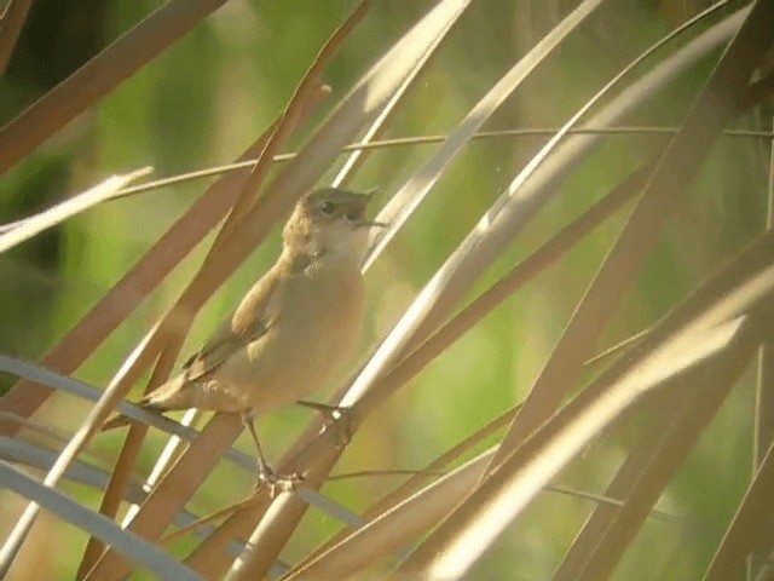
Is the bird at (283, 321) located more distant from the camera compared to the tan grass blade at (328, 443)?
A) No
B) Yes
B
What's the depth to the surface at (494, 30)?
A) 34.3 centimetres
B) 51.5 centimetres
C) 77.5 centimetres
C
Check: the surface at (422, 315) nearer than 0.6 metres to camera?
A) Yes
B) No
A
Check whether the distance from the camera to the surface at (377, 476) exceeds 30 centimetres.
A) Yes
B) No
A
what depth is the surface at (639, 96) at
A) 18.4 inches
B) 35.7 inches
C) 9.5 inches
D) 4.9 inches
A
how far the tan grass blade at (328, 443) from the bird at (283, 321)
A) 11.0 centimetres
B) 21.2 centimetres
A
